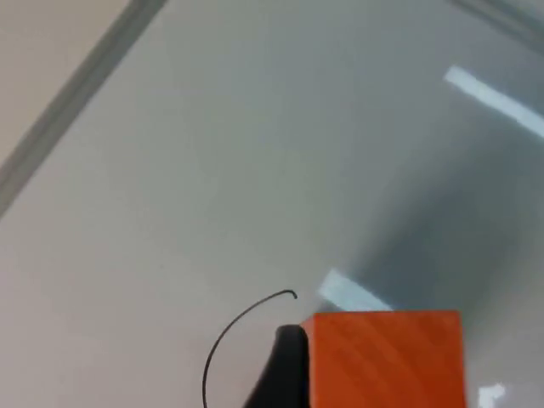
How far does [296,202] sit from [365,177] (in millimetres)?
42

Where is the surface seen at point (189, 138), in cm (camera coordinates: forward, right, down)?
(29.5, -4.8, -4.3)

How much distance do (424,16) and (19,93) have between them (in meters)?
0.246

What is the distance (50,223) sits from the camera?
27.9 centimetres

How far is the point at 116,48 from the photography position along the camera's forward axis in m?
0.309

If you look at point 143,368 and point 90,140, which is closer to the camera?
point 143,368

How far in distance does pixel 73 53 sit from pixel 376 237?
20.6cm

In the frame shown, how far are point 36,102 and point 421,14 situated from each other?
0.234m

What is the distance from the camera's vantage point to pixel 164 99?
301 millimetres

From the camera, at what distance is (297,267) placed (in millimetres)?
279

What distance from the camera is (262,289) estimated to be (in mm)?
274

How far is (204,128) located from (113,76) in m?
0.062

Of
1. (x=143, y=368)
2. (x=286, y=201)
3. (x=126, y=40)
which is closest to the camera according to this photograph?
(x=143, y=368)

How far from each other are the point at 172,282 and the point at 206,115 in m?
0.097

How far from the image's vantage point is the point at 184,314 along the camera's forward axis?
269 mm

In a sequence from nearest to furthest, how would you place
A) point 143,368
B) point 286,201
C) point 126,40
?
point 143,368 → point 286,201 → point 126,40

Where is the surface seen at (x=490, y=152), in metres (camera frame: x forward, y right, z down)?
(0.303, 0.125, -0.035)

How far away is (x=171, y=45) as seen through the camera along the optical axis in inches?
12.20

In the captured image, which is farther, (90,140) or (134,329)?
(90,140)

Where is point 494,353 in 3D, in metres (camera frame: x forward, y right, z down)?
(0.273, 0.114, 0.073)

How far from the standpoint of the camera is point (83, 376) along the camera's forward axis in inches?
10.23

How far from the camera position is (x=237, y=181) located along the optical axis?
0.950ft
